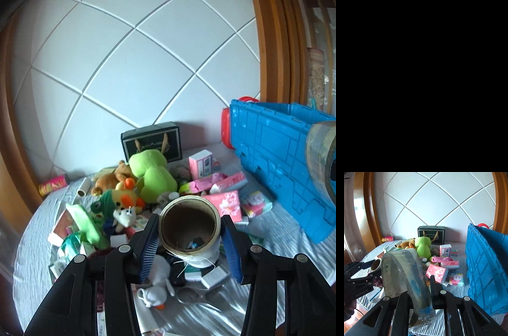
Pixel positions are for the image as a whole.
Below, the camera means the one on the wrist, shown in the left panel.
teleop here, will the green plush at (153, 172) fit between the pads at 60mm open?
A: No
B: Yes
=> A
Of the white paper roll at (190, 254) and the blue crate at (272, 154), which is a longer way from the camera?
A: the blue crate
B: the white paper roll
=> A
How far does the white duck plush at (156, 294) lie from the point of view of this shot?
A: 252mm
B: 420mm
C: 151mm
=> A
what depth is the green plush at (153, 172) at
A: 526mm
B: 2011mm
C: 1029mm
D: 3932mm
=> A
